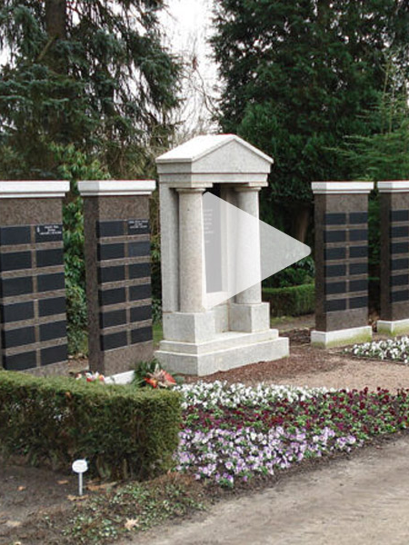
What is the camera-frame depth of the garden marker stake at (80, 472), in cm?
581.2
